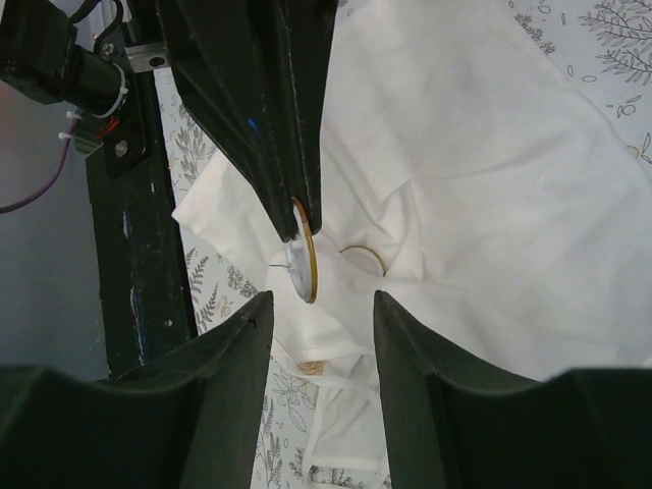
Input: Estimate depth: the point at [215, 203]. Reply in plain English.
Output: The estimated depth of the point at [215, 203] from the camera is 368 millimeters.
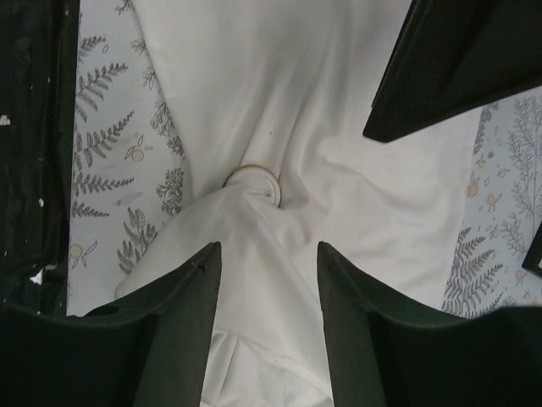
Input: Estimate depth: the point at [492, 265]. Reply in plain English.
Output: The estimated depth of the point at [492, 265] from the camera is 317 millimeters.
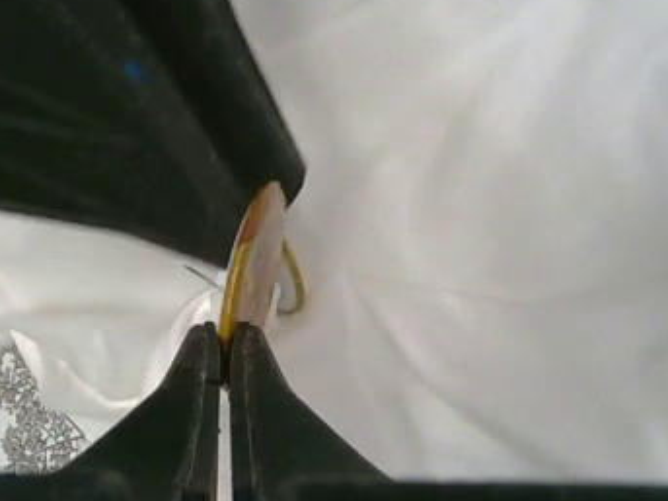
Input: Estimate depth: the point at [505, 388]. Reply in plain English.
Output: The estimated depth of the point at [505, 388] from the camera is 220 millimeters.
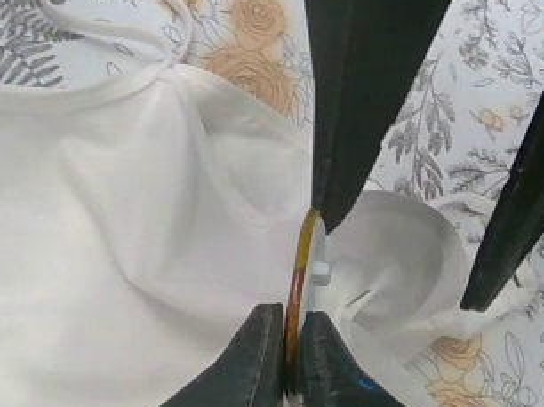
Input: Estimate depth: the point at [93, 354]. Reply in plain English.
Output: The estimated depth of the point at [93, 354] from the camera is 241 millimeters.
